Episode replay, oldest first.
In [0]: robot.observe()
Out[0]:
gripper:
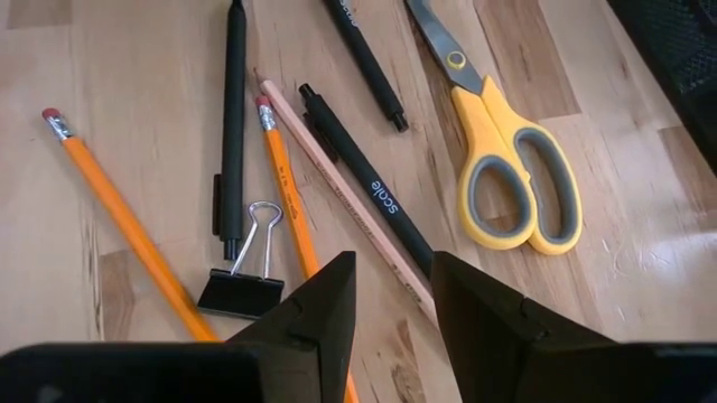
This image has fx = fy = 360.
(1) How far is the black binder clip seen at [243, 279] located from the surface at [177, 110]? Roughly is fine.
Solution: The direct distance between the black binder clip seen at [243, 279] and the surface at [177, 110] works out to 4 in.
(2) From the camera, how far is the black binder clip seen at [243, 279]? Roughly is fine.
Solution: The scene depth at the black binder clip seen at [243, 279] is 6 in.
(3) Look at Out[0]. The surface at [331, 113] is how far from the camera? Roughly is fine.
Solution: Along the camera's viewing axis, the surface at [331, 113] is 7 in out.
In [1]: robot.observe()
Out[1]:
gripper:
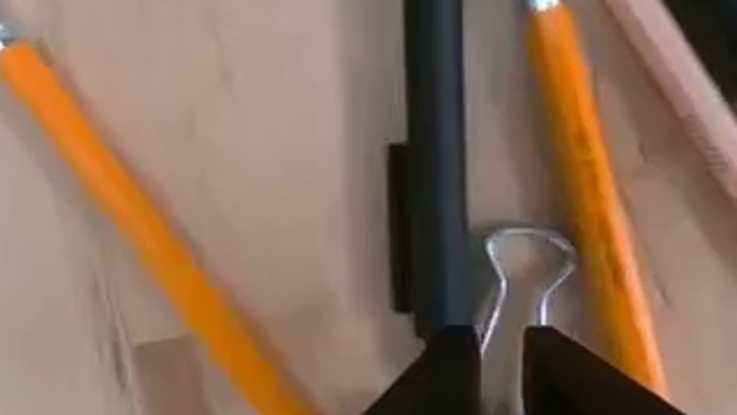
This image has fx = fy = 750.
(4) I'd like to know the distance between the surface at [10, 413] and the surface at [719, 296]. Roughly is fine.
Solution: The real-world distance between the surface at [10, 413] and the surface at [719, 296] is approximately 5 in.
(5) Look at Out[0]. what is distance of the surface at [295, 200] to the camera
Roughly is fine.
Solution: Along the camera's viewing axis, the surface at [295, 200] is 7 in out.
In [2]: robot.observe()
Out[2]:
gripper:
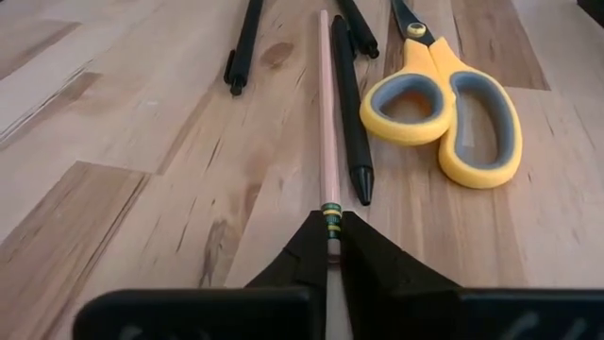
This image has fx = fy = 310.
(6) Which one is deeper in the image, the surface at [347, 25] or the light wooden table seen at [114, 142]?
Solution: Of the pair the light wooden table seen at [114, 142] and the surface at [347, 25], the one farther out is the surface at [347, 25].
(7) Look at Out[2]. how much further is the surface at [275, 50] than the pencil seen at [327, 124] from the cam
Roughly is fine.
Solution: Depth-wise, the surface at [275, 50] exceeds the pencil seen at [327, 124] by 2 in.
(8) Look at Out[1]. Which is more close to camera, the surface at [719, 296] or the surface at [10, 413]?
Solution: Of the surface at [719, 296] and the surface at [10, 413], nearest the camera position is the surface at [719, 296].
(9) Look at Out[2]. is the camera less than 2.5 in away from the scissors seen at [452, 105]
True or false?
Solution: False.
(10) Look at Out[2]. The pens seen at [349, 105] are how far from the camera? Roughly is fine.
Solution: The camera sees the pens seen at [349, 105] at a depth of 6 in.
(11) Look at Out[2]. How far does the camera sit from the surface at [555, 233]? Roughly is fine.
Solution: The range from the camera to the surface at [555, 233] is 4 in.
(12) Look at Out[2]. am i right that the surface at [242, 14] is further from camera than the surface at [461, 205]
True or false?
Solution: True.
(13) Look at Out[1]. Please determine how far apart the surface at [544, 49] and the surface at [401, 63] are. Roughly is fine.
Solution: Taking depth into account, the surface at [544, 49] and the surface at [401, 63] are 1 in apart.
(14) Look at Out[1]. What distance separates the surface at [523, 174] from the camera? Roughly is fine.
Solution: The distance from the camera to the surface at [523, 174] comes out to 5 in.
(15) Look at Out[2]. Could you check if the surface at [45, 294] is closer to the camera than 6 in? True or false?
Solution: True.
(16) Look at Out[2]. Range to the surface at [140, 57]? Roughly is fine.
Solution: The distance from the camera to the surface at [140, 57] comes out to 7 in.
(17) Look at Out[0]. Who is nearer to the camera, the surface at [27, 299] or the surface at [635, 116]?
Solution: Of the surface at [27, 299] and the surface at [635, 116], nearest the camera position is the surface at [27, 299].
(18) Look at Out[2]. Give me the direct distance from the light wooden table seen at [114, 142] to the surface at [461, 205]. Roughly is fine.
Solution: The surface at [461, 205] lies at a distance from the light wooden table seen at [114, 142] of about 6 in.
